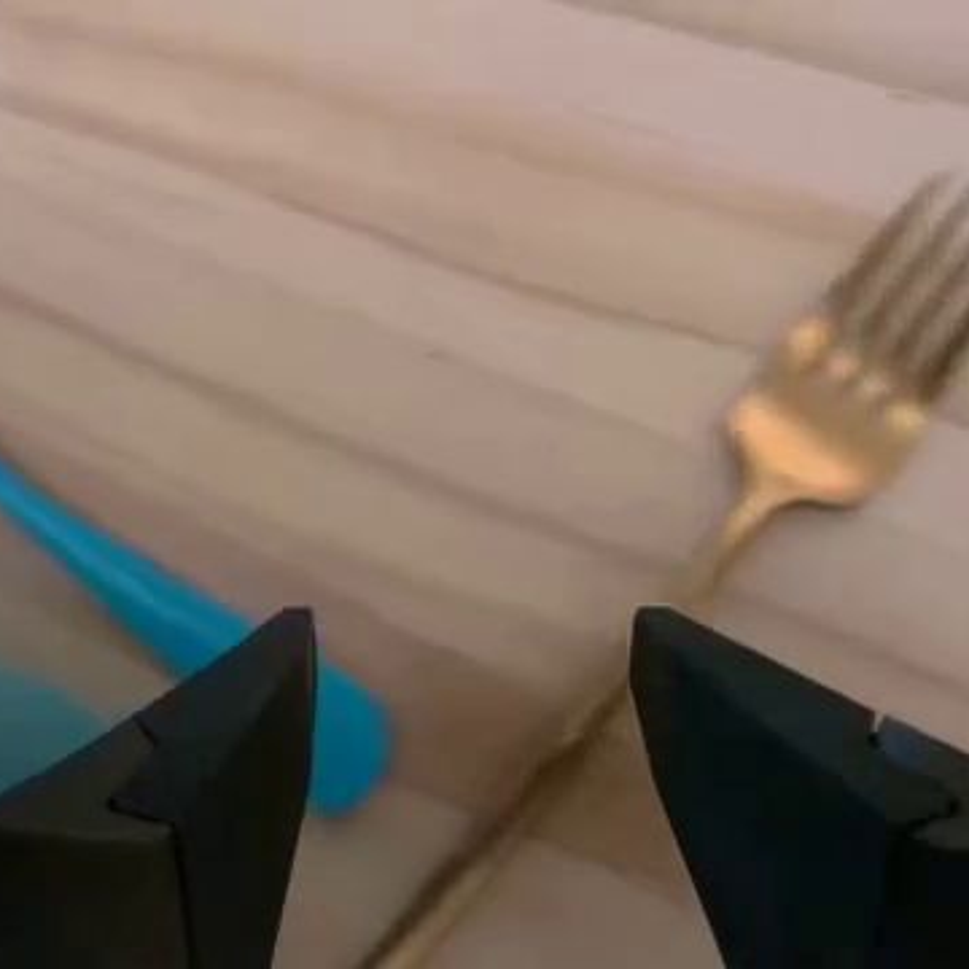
If I push the blue-handled fork near column 149, row 598 from its right side, will it move toward the centre or away from the centre of the photo? away from the centre
Scanning the photo bottom row first and moving up, which gets encountered earlier, the blue-handled fork near column 149, row 598 or the gold fork near column 873, row 378? the blue-handled fork
If I stand where the camera is, which way do I move my hand to go from the blue-handled fork near column 149, row 598 to the gold fork near column 873, row 378, left or right? right
Suppose the image is mirrored top-to-bottom; is the blue-handled fork near column 149, row 598 then positioned lower in it than the gold fork near column 873, row 378? no
To get the gold fork near column 873, row 378 farther from the gripper, should someone slide it right or left in the camera image? right
